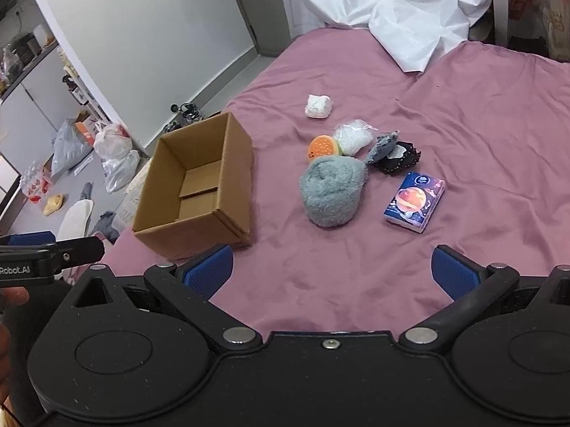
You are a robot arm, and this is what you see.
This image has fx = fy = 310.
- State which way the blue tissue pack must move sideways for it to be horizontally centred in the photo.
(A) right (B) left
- (B) left
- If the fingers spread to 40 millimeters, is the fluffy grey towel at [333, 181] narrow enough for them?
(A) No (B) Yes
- (A) No
